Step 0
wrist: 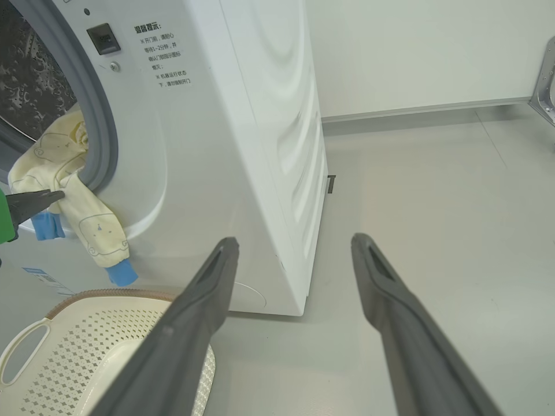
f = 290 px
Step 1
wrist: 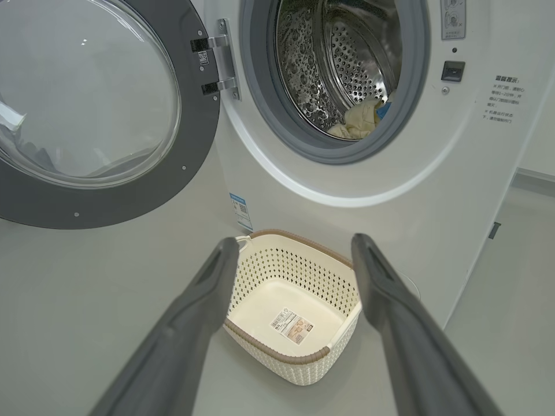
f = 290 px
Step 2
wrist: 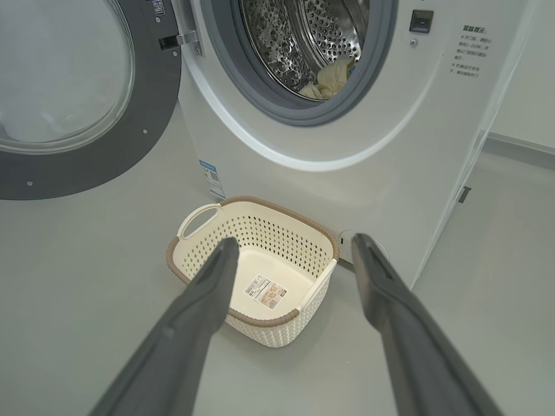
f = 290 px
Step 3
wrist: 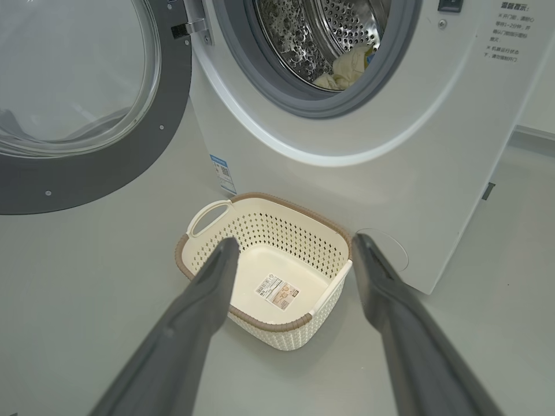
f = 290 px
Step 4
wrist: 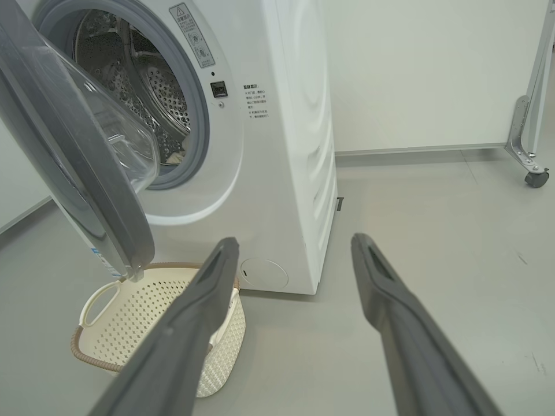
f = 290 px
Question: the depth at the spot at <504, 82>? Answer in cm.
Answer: about 85.2 cm

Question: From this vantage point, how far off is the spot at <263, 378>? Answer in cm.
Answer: about 53.9 cm

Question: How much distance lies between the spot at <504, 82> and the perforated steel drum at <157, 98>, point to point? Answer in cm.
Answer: about 105.8 cm

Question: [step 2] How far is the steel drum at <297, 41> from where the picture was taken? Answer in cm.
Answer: about 65.9 cm

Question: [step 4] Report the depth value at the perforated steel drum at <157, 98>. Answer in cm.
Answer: about 79.9 cm

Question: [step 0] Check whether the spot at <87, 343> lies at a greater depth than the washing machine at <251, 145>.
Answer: yep

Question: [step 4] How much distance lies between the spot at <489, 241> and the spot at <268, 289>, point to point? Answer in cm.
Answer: about 57.7 cm

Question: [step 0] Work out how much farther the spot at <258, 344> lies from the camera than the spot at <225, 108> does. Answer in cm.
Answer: about 26.0 cm

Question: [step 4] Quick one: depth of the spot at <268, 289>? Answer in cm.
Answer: about 66.9 cm

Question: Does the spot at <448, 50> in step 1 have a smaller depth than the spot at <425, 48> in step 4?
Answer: yep

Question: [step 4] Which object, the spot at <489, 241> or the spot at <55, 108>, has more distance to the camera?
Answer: the spot at <489, 241>

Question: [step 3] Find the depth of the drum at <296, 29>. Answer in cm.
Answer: about 60.7 cm

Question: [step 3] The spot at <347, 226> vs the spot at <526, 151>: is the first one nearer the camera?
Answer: yep

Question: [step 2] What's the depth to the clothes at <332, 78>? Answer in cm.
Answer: about 66.5 cm

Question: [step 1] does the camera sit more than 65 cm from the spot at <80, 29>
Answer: nope

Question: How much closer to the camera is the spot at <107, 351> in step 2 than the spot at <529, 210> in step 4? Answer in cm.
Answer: 20.4 cm

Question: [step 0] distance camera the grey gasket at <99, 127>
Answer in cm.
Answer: about 31.4 cm

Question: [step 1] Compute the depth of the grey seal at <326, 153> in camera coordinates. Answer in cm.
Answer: about 51.2 cm

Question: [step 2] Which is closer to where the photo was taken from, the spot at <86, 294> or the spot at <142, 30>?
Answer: the spot at <142, 30>

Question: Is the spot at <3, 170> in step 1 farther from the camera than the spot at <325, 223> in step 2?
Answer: nope

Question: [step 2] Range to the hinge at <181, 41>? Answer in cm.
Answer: about 51.4 cm

